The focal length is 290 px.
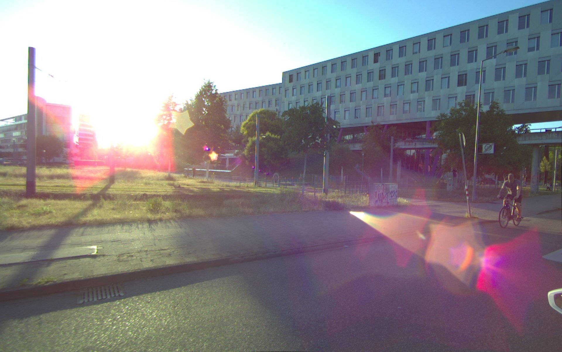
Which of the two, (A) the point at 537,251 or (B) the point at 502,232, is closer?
(A) the point at 537,251

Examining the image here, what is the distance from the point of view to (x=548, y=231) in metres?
8.60

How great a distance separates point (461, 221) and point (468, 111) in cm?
1795

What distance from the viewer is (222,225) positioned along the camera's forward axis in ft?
23.4

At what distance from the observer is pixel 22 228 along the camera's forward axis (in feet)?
19.4

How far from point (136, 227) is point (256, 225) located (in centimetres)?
279

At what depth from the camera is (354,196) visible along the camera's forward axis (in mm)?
16390

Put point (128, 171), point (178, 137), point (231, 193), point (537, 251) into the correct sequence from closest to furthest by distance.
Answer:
point (537, 251) → point (231, 193) → point (178, 137) → point (128, 171)

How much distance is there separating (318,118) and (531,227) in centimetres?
867

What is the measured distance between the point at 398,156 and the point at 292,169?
593 inches

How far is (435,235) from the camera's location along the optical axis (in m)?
7.56

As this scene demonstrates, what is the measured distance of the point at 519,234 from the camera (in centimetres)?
796

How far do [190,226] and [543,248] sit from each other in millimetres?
8050

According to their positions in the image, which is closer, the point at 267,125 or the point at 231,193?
the point at 231,193

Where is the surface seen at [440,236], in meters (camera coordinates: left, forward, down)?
(-4.09, 7.49, 1.46)

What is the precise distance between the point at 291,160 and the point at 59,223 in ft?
135

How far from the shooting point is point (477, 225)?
31.1 ft

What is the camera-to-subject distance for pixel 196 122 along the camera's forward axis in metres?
29.1

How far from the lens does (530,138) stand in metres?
34.9

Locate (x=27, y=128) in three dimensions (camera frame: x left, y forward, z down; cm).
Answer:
(1153, 1299, -213)

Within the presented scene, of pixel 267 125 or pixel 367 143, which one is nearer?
pixel 367 143

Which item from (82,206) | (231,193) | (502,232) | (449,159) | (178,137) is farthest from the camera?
(178,137)

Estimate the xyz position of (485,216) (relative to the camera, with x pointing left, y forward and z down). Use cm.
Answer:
(-769, 1097, 141)
